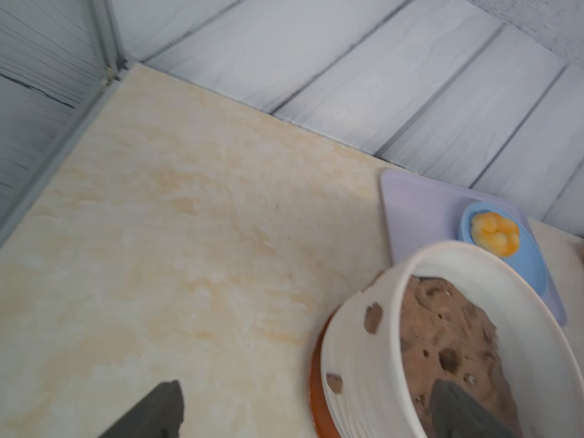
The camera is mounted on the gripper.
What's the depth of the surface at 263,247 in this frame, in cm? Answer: Somewhere near 37.4 cm.
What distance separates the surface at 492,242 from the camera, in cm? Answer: About 48.0 cm from the camera.
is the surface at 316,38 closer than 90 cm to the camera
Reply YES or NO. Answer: YES
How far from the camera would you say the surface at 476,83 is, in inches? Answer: It's about 17.3 in away.
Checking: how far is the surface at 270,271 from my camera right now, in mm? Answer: Around 361 mm.
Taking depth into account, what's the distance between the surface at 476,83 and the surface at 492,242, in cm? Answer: Around 25.5 cm, point to point.
